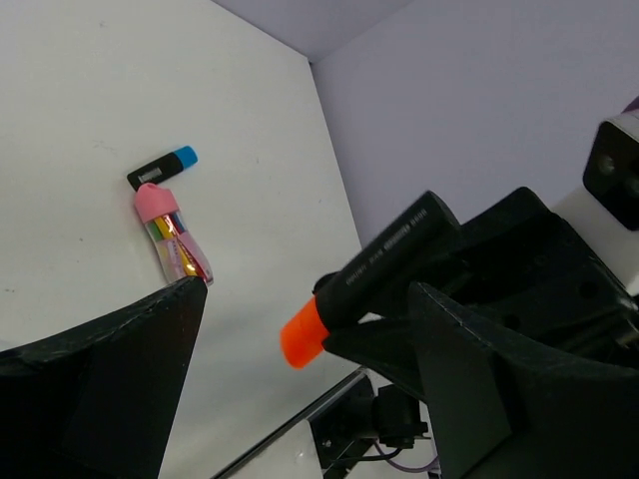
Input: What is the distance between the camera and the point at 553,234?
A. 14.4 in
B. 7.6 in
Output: B. 7.6 in
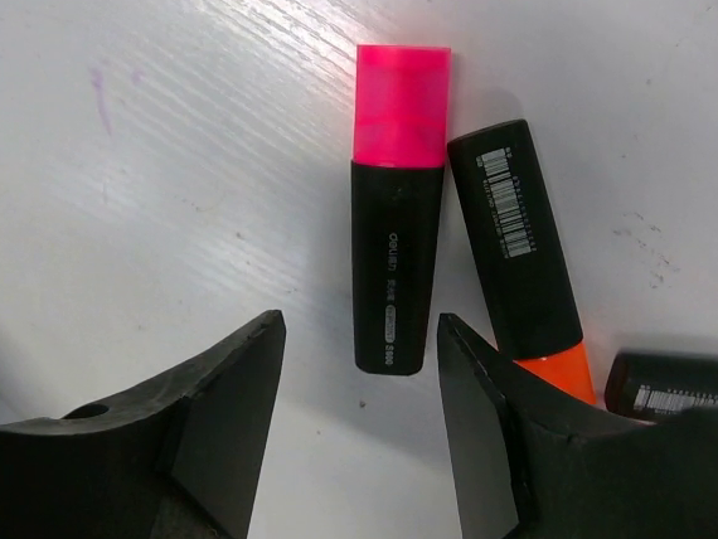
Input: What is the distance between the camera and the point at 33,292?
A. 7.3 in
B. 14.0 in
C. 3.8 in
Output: A. 7.3 in
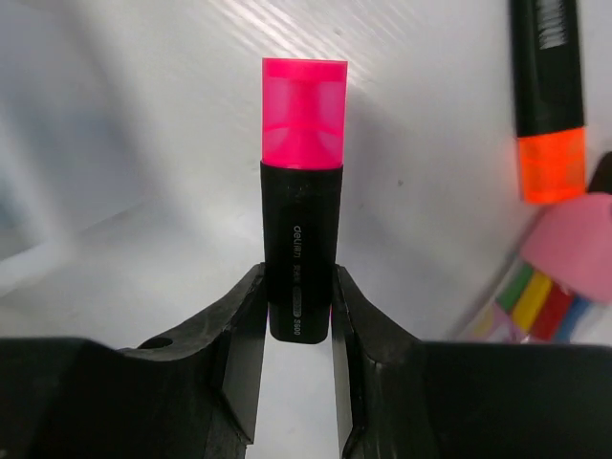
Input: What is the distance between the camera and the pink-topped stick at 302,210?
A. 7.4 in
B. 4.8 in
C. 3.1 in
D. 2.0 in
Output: B. 4.8 in
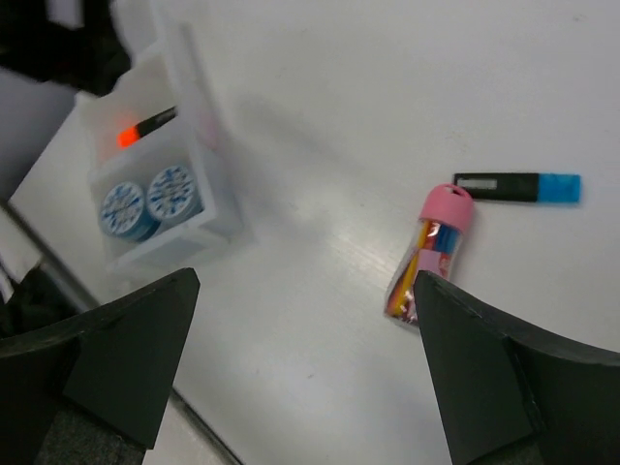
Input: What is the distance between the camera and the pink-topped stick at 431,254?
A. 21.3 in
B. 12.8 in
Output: B. 12.8 in
